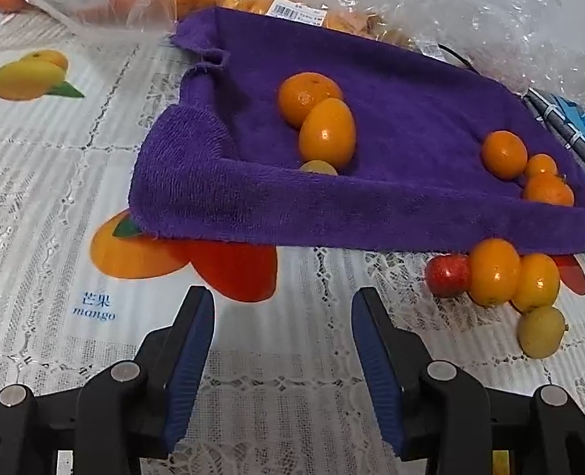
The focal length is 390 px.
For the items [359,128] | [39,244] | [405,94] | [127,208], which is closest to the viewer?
[39,244]

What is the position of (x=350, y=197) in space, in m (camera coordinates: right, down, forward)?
(0.026, -0.018, 0.171)

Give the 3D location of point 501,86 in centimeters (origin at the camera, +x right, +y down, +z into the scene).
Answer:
(23.5, -16.2, 36.6)

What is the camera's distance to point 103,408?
0.217 feet

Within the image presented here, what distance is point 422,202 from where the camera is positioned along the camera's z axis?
18.2 centimetres

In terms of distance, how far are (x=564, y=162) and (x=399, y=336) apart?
31.2 centimetres

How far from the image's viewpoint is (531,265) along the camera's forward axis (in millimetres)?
187

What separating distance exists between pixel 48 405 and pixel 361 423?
10.9cm

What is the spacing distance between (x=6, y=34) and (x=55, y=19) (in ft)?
0.163

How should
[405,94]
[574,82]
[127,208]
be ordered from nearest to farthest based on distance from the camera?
[127,208]
[405,94]
[574,82]

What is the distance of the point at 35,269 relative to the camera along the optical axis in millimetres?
135

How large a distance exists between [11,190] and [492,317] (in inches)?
10.12

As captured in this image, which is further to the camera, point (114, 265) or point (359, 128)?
point (359, 128)

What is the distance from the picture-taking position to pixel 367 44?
0.321m

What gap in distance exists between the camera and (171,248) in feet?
0.535

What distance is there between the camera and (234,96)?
246mm

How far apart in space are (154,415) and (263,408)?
0.067 metres

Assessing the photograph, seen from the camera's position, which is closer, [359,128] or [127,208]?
[127,208]

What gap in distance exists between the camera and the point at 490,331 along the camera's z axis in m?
0.184

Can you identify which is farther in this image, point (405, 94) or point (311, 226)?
point (405, 94)

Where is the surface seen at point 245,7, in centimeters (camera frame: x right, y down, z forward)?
(-4.7, -23.2, 34.5)

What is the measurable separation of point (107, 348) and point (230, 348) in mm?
46

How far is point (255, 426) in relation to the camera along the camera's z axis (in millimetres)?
125
